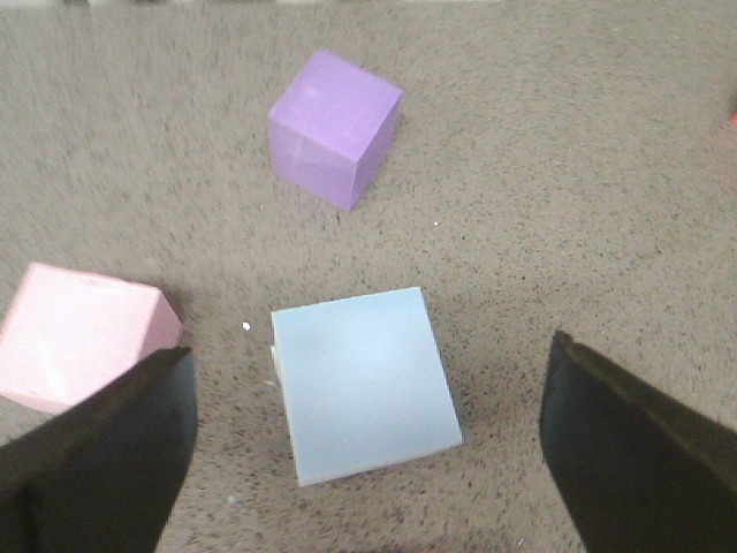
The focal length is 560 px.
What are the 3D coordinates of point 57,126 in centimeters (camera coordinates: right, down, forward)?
(-20.5, -8.2, 37.4)

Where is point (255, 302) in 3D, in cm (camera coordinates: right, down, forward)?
(-6.8, 3.1, 33.8)

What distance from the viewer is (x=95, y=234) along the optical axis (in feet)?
1.133

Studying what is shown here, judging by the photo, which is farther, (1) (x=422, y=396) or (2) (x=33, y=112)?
(2) (x=33, y=112)

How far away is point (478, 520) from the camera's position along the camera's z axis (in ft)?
0.984

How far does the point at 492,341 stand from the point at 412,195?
0.361ft

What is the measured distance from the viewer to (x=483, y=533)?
0.976 ft

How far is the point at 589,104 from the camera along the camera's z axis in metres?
0.432

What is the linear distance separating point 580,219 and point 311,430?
0.266m

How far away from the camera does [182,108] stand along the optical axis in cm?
39.0

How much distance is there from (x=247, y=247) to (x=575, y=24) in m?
0.327

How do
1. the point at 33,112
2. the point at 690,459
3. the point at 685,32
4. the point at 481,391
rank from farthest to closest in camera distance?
the point at 685,32 > the point at 33,112 > the point at 481,391 > the point at 690,459

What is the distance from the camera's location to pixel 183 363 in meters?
0.105

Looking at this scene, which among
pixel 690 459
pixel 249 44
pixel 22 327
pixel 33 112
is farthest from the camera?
pixel 249 44

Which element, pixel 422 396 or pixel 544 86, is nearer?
pixel 422 396

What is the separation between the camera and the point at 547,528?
0.302 metres

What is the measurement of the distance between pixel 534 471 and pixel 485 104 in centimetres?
25.5

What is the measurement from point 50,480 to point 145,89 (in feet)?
1.222

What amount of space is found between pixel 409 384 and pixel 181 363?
0.116 m

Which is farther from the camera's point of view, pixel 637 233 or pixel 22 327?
pixel 637 233

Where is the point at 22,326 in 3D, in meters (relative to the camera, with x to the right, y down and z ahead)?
(-0.158, 0.034, 0.259)

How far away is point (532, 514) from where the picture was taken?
30.4 centimetres

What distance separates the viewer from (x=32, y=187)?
0.354 meters
